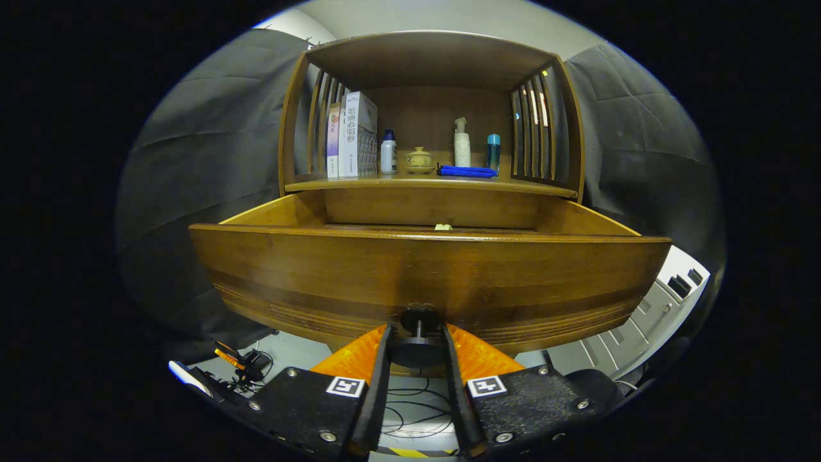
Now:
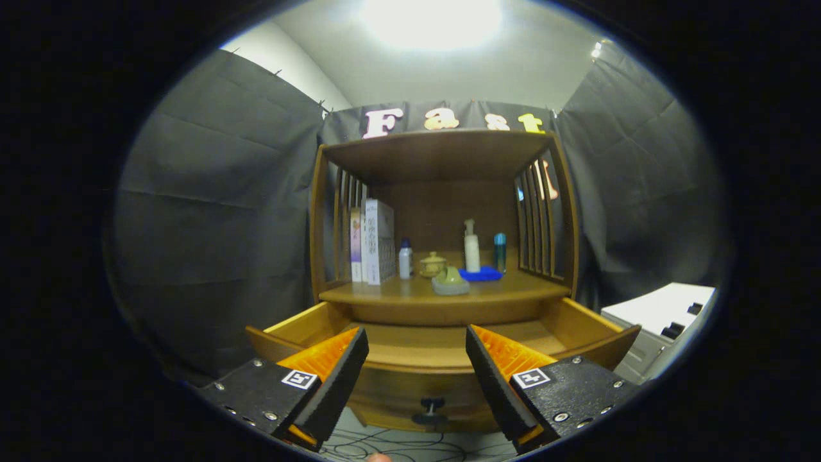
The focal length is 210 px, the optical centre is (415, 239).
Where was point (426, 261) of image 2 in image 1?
[411, 154]
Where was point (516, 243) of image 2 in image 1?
[510, 151]
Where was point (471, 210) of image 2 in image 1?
[463, 114]
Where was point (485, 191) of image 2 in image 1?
[478, 98]
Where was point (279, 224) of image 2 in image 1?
[255, 143]
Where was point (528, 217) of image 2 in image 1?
[525, 128]
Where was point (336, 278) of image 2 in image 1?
[308, 172]
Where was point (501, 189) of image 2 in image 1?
[497, 100]
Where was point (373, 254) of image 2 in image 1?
[351, 142]
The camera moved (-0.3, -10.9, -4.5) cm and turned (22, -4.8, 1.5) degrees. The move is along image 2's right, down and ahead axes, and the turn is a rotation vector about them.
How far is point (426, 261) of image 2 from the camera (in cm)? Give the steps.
In image 1: (411, 154)
Lens distortion: too large to triangulate
Depth ≈ 59.6 cm
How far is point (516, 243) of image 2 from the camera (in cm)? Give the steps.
In image 1: (510, 151)
Lens distortion: too large to triangulate
Depth ≈ 67.1 cm
